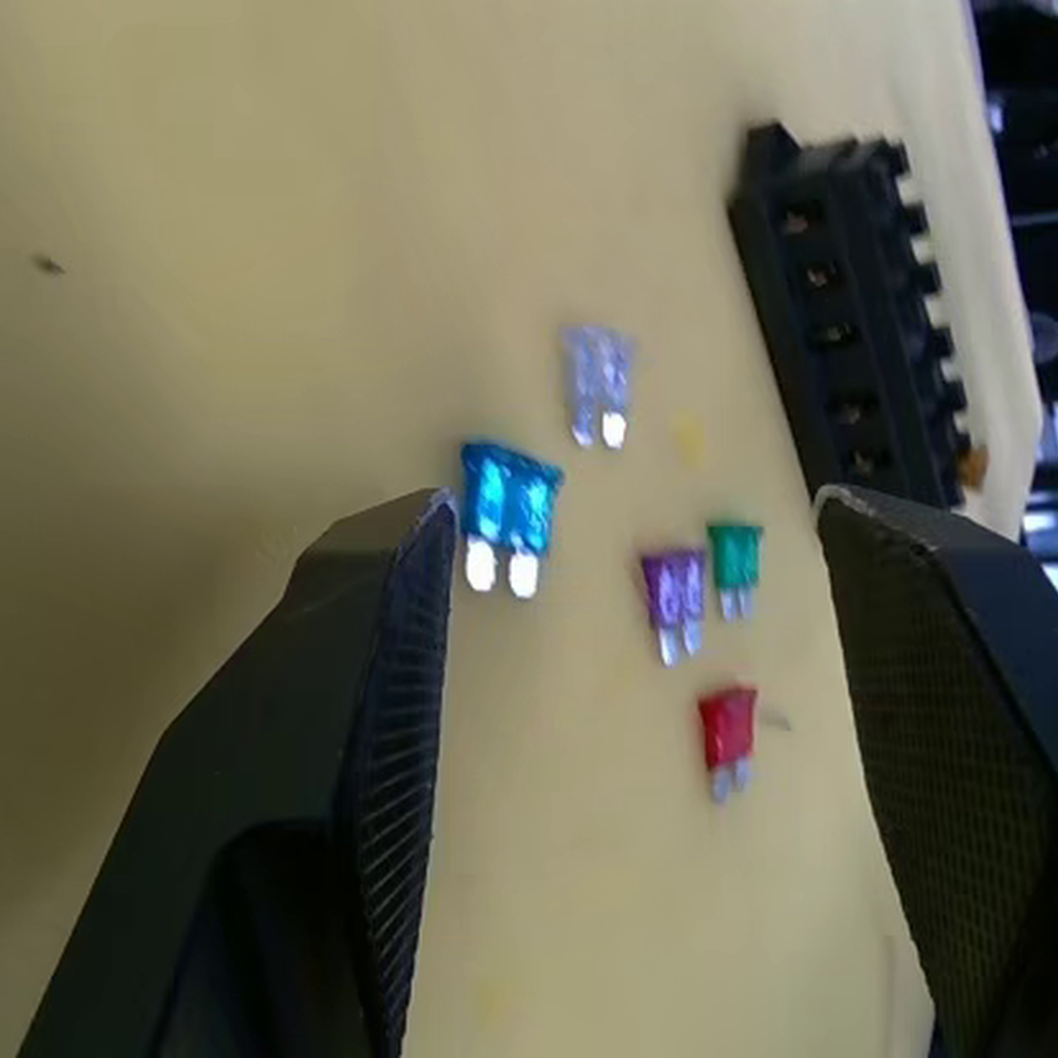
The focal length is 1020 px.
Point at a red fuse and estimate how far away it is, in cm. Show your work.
Location: (727, 711)
Edges: (728, 688), (728, 796)
Size in the image = 796 - 688 = 108 px
Physical size ≈ 1.9 cm
Depth = focal length · physical size / size in the image = 1020 · 1.9 / 108 = 17.9 cm
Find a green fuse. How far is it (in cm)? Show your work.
Location: (737, 540)
Edges: (734, 525), (734, 619)
Size in the image = 619 - 525 = 94 px
Physical size ≈ 1.9 cm
Depth = focal length · physical size / size in the image = 1020 · 1.9 / 94 = 20.6 cm
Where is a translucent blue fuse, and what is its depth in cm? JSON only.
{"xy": [509, 484], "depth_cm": 13.4}
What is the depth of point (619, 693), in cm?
16.1
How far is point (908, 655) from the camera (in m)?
0.077
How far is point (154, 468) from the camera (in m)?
0.094
